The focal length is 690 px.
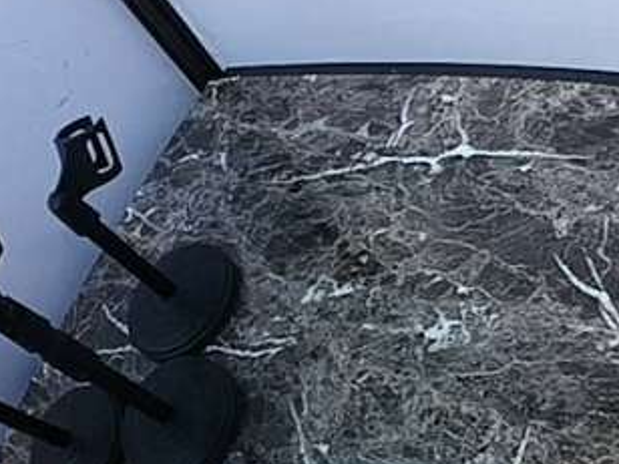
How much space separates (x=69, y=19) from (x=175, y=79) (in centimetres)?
16.5

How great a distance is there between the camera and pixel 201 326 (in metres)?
0.547

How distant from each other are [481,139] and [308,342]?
21.1 centimetres

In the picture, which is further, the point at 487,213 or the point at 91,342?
the point at 91,342

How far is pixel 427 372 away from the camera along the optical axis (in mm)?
444

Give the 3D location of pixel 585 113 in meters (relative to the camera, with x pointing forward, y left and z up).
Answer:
(0.506, -0.213, 0.097)

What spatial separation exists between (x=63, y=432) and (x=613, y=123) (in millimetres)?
507

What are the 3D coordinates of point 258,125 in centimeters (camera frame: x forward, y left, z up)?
(69.1, 5.2, 10.7)

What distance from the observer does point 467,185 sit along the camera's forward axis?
1.705 ft

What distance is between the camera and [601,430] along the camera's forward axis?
36.4 centimetres

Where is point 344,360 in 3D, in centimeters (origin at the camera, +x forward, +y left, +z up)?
(48.1, -2.5, -9.1)

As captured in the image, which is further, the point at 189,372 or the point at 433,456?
the point at 189,372

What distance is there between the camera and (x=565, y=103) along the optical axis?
521 mm

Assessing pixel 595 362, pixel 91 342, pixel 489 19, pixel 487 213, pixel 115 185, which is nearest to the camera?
pixel 595 362

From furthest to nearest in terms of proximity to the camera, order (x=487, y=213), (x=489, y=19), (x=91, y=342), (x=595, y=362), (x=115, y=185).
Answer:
(x=115, y=185) > (x=91, y=342) > (x=489, y=19) > (x=487, y=213) > (x=595, y=362)

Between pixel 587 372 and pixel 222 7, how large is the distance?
540 mm

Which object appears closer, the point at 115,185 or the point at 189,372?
the point at 189,372

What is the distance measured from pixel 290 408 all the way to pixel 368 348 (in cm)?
7.1

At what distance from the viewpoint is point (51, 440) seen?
528 millimetres

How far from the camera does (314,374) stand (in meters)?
0.487

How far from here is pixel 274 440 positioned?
0.471 metres

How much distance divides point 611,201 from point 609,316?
0.298 ft

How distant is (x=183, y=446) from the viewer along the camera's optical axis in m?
0.486
